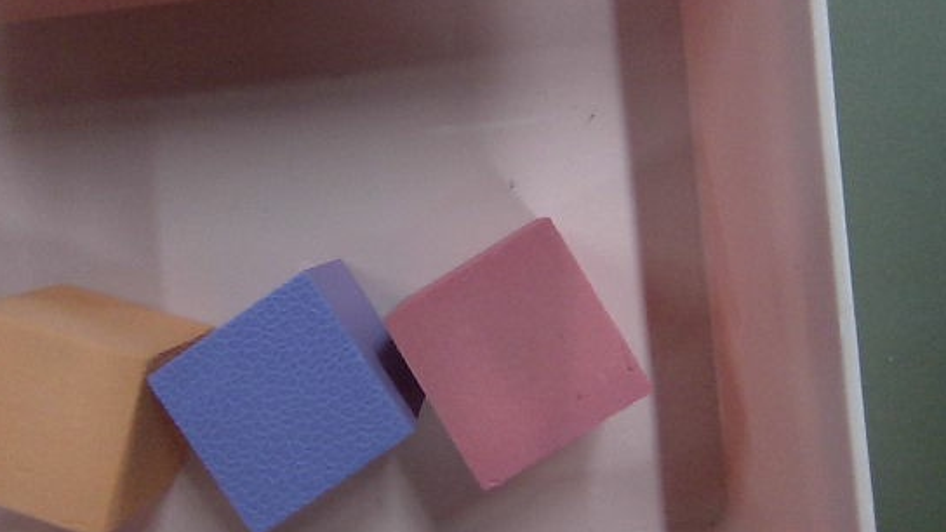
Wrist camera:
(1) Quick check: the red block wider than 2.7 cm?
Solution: Yes.
